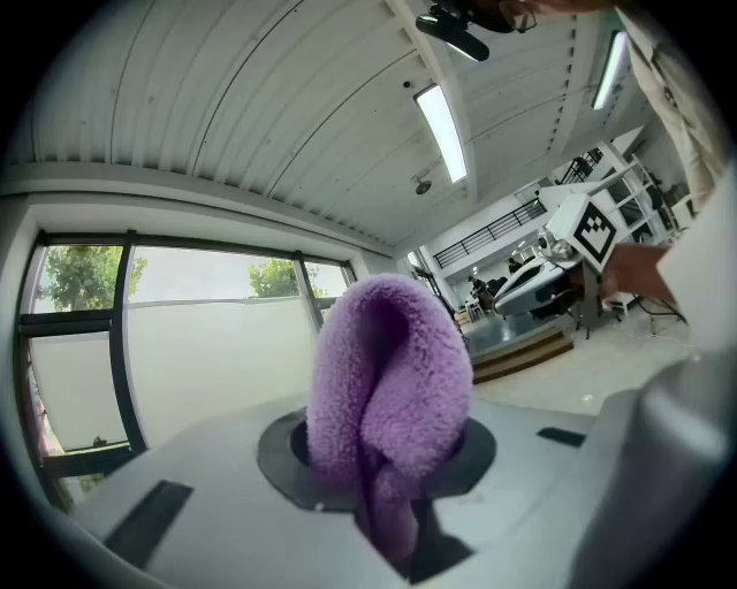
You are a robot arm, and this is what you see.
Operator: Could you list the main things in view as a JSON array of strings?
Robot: ["fluffy purple cloth", "dark-framed windows", "ceiling strip lights", "black and white square marker", "black railing", "brown steps", "trees outside", "part of a person"]
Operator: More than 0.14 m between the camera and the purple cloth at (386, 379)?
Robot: No
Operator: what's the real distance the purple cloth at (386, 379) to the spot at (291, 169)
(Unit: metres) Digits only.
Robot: 1.86
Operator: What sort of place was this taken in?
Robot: It was taken in a bright indoor space with a white ribbed ceiling, strip lights and large dark-framed windows.
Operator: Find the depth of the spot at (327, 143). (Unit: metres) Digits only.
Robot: 1.19
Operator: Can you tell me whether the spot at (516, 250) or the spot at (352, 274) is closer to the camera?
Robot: spot at (352, 274)
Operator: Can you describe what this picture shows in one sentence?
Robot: A fisheye view from a gripper shows a fluffy purple cloth folded over in front of the camera, with a bright indoor space, windows and a partly visible person behind it.
